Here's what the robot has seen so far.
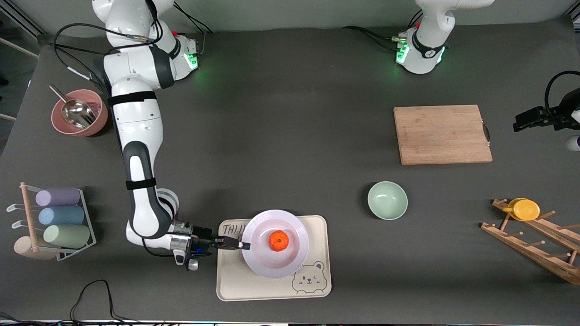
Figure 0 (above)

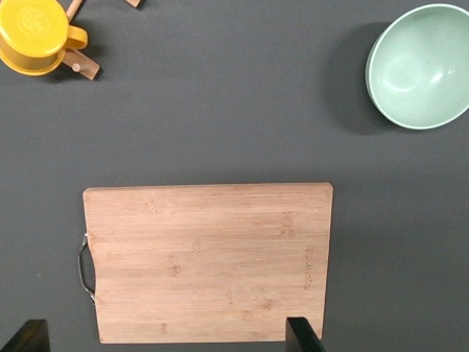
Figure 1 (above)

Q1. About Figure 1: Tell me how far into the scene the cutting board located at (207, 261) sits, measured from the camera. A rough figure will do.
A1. 22 inches.

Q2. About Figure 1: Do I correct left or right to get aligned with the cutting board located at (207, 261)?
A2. Right.

